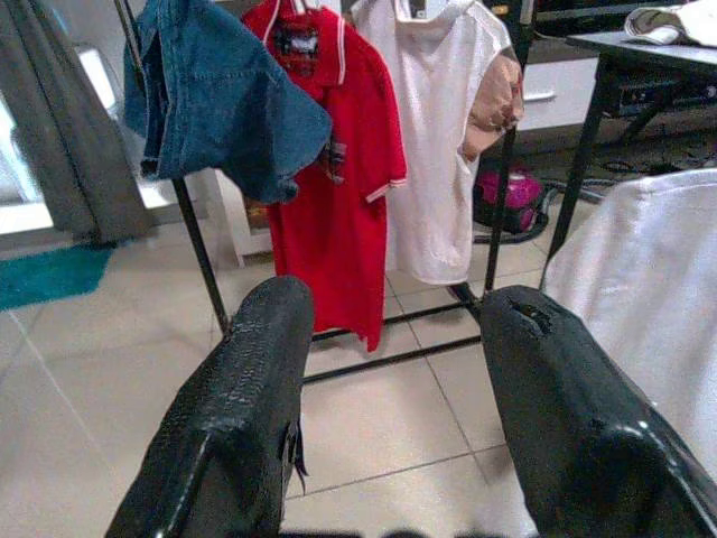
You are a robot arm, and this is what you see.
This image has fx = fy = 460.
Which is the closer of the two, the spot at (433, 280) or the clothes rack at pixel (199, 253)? The clothes rack at pixel (199, 253).
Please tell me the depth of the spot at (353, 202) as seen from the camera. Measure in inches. 32.9 in.
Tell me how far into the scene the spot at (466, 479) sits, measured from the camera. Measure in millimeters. 892 mm.
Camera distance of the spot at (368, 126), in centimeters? 74.3 cm.
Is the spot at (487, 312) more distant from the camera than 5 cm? Yes.
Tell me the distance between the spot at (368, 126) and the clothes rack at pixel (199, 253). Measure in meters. 0.404 m.
